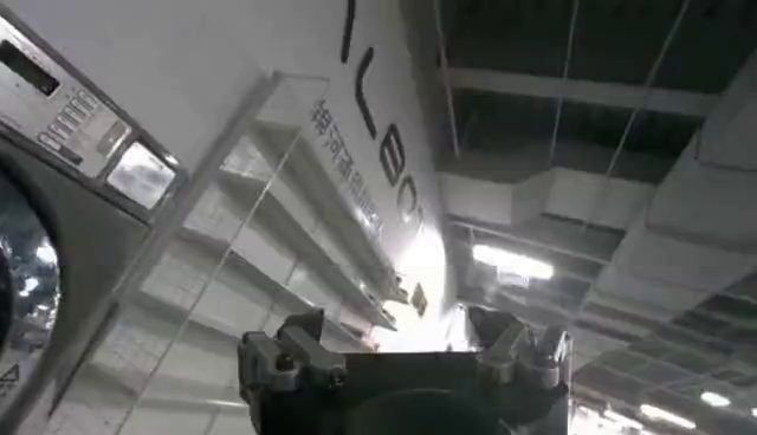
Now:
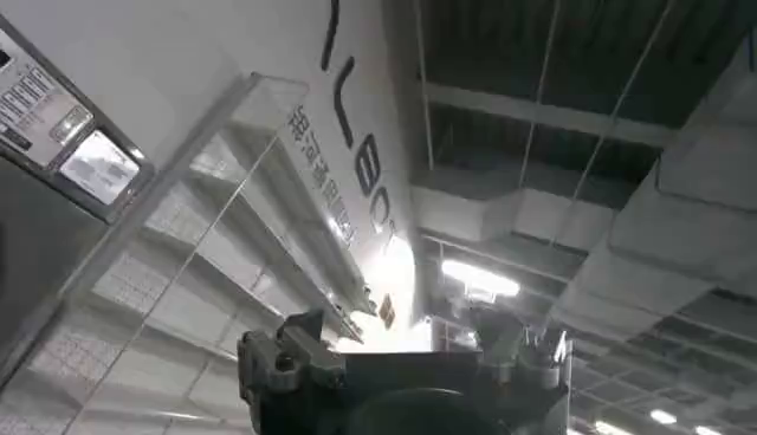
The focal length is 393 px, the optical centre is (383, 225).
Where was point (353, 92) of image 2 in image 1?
[374, 83]
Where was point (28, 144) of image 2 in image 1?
[79, 159]
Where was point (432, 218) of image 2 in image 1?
[460, 204]
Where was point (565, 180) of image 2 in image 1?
[598, 157]
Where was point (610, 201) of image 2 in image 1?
[646, 177]
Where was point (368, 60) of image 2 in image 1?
[387, 49]
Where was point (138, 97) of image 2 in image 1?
[169, 105]
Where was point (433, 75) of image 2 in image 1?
[454, 59]
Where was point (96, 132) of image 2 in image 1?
[135, 144]
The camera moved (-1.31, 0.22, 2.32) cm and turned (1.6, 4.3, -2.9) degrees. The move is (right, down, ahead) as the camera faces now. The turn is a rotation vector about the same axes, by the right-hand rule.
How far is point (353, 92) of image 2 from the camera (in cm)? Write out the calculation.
Match in image 1: (374, 83)
Lens distortion: small
With the camera's turn undone = (374, 83) rotated by (-1.6, -4.3, 2.9) degrees = (352, 94)
Disparity in y = 94 − 92 = 2 px, too small to triangulate
Estimated depth ≈ 306.6 cm
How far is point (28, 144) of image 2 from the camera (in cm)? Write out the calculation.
Match in image 1: (79, 159)
Lens distortion: small
With the camera's turn undone = (79, 159) rotated by (-1.6, -4.3, 2.9) degrees = (34, 149)
Disparity in x = 34 − 28 = 6 px, too small to triangulate
Estimated depth ≈ 51.9 cm
